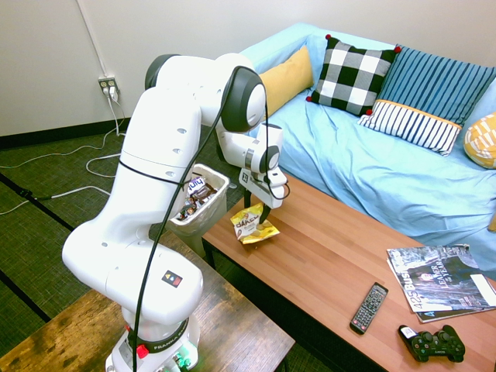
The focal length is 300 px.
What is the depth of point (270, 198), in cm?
99.3
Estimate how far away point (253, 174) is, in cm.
100.4
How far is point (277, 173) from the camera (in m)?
0.986
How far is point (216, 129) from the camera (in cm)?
79.4
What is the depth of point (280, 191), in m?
0.977
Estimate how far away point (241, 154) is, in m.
0.880
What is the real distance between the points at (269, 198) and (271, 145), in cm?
19.5
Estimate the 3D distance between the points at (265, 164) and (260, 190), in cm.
17.8
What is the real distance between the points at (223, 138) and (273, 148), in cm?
15.0
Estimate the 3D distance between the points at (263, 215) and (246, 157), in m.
0.263
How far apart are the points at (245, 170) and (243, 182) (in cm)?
4.6
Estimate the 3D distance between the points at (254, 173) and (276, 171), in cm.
7.1
